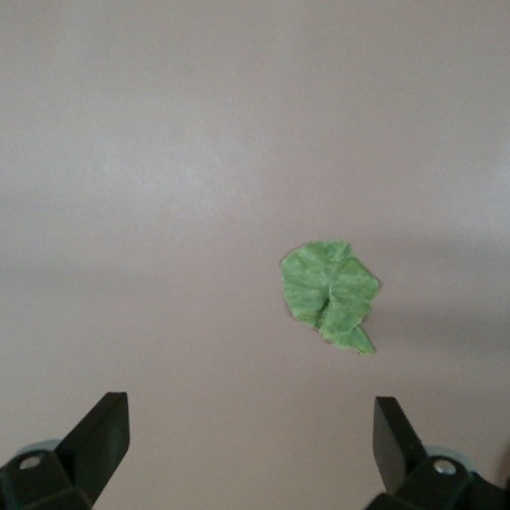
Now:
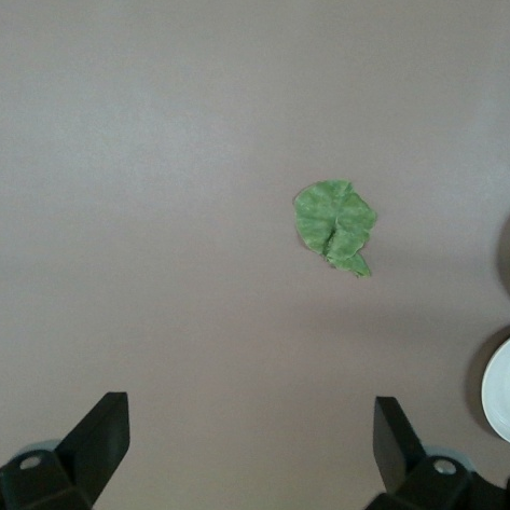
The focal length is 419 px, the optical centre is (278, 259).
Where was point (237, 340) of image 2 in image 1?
[217, 425]
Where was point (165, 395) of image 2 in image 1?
[136, 485]
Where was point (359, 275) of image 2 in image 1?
[360, 352]
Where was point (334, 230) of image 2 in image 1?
[328, 301]
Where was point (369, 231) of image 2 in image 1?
[370, 302]
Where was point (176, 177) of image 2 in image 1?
[143, 238]
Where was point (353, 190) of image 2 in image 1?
[351, 253]
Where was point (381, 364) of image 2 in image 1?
hidden
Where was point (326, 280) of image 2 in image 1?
[320, 358]
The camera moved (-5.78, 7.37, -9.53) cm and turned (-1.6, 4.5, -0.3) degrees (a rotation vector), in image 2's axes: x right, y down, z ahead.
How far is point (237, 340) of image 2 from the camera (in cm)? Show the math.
In image 1: (217, 425)
Lens distortion: small
With the camera's turn undone = (217, 425) rotated by (1.6, -4.5, 0.3) degrees = (183, 414)
Parallax in y = 414 - 340 = 74 px
Pixels from centre = 414 - 259 = 155 px
Depth = (focal length * move down - pixels from centre * move ahead) / parallax = (419 * 7.37 - 155 * (-9.53)) / 74 = (3088.03 - (-1477.15)) / 74 = 4565.18 / 74 = 61.7 cm
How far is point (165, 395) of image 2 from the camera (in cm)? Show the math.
In image 1: (136, 485)
Lens distortion: small
With the camera's turn undone = (136, 485) rotated by (1.6, -4.5, 0.3) degrees = (99, 476)
Parallax in y = 476 - 395 = 81 px
Pixels from centre = 476 - 259 = 217 px
Depth = (focal length * move down - pixels from centre * move ahead) / parallax = (419 * 7.37 - 217 * (-9.53)) / 81 = (3088.03 - (-2068.01)) / 81 = 5156.04 / 81 = 63.7 cm
